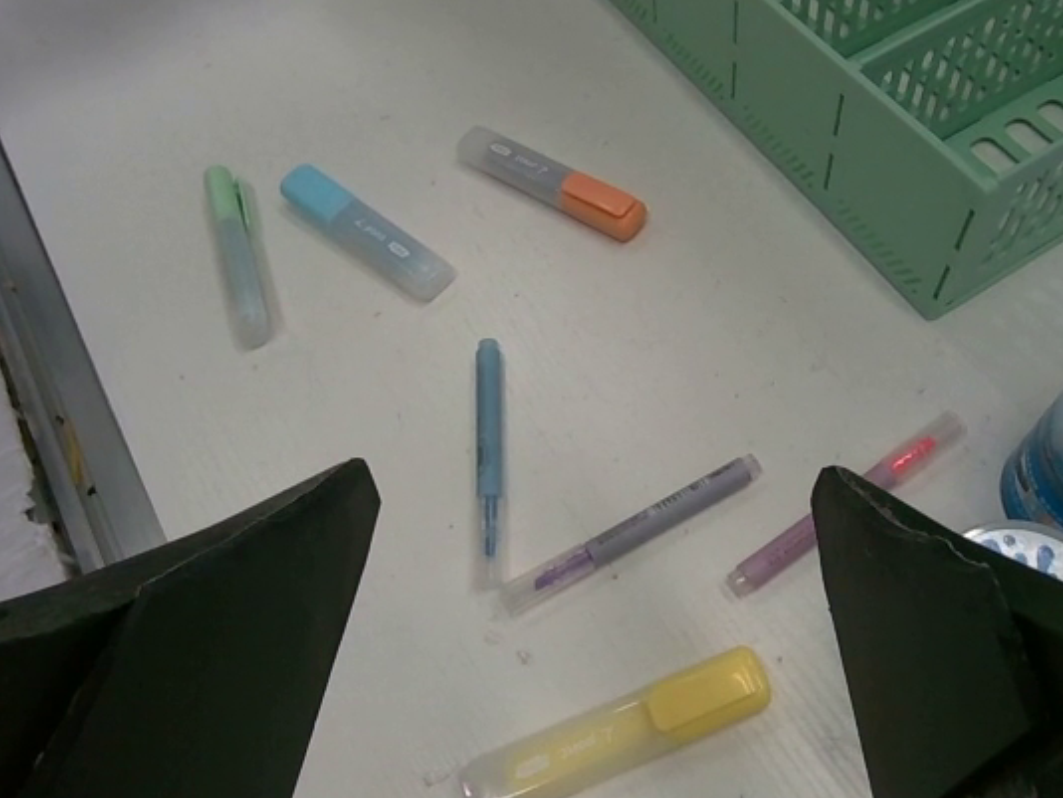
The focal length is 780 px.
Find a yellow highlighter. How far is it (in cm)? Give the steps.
Position in the image: (624, 731)
Endpoints: (602, 705), (629, 769)
Apparent size = √((629 - 602)² + (769 - 705)²) = 69 px
Actual size ≈ 2.4 cm
Distance from the camera = focal length · actual size / apparent size = 780 · 2.4 / 69 = 27.1 cm
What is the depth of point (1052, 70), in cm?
41.8
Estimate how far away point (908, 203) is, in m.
0.334
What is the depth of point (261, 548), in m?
0.106
